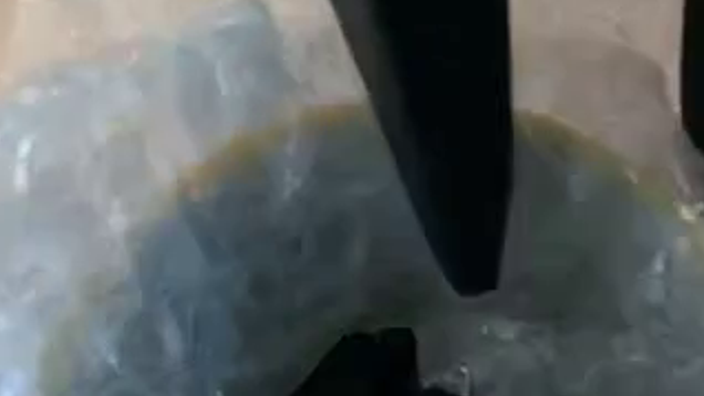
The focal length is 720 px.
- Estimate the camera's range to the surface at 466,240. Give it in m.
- approx. 0.088 m
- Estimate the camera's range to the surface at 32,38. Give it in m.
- approx. 0.201 m
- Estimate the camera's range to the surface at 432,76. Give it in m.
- approx. 0.072 m
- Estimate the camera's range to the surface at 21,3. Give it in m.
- approx. 0.204 m
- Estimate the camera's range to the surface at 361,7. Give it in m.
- approx. 0.068 m
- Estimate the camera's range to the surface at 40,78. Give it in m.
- approx. 0.197 m
